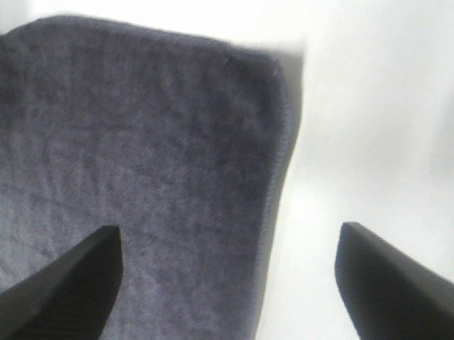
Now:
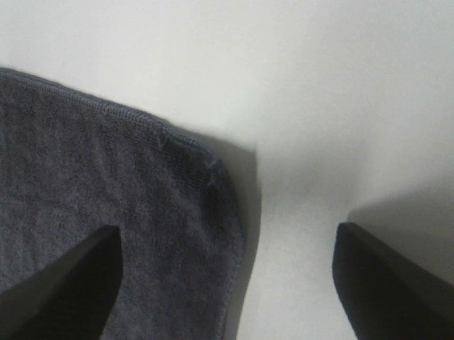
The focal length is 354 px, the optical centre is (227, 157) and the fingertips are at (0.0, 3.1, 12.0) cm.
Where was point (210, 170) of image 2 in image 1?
[266, 74]
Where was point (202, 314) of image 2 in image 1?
[253, 189]
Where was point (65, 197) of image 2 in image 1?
[131, 120]
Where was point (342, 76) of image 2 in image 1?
out of view
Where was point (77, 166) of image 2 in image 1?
[145, 90]
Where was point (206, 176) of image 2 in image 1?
[263, 79]
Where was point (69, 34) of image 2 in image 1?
out of view
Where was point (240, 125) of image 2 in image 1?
[292, 35]
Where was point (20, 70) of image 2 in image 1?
[90, 15]
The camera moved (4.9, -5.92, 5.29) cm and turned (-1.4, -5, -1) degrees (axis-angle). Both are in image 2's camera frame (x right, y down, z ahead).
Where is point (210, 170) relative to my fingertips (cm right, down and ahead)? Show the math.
Same point in image 1: (266, 74)
Lens distortion: small
Without the rotation = (266, 74) rotated by (1.4, 5, 1) degrees = (300, 65)
Parallax in y = 65 - 170 = -105 px
Pixels from centre = 65 - 157 = -92 px
Depth = (focal length · move down - pixels from centre · move ahead) / parallax = (354 · (-5.92) - (-92) · 5.29) / (-105) = (-2095.68 - (-486.68)) / (-105) = -1609 / (-105) = 15.3 cm
Right of the camera = (x - centre x) · depth / focal length = (210 - 227) · 15.3 / 354 = -0.7 cm
Down from the camera = (y - centre y) · depth / focal length = (170 - 157) · 15.3 / 354 = 0.6 cm
Offset = (right, down, depth) - fingertips = (-0.7, 0.6, 15.3) - (0.0, 3.1, 12.0) = (-0.7, -2.5, 3.3) cm
Would the fingertips close on that exact spot? no
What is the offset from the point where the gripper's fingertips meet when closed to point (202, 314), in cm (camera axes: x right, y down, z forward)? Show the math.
Same point in image 1: (253, 189)
Lens distortion: small
Without the rotation = (253, 189) rotated by (1.4, 5, 1) degrees = (284, 181)
Parallax in y = 181 - 314 = -133 px
Pixels from centre = 181 - 157 = 24 px
Depth = (focal length · move down - pixels from centre · move ahead) / parallax = (354 · (-5.92) - 24 · 5.29) / (-133) = (-2095.68 - 126.96) / (-133) = -2222.64 / (-133) = 16.7 cm
Right of the camera = (x - centre x) · depth / focal length = (202 - 227) · 16.7 / 354 = -1.2 cm
Down from the camera = (y - centre y) · depth / focal length = (314 - 157) · 16.7 / 354 = 7.4 cm
Offset = (right, down, depth) - fingertips = (-1.2, 7.4, 16.7) - (0.0, 3.1, 12.0) = (-1.2, 4.3, 4.7) cm
Would the fingertips close on that exact spot? no
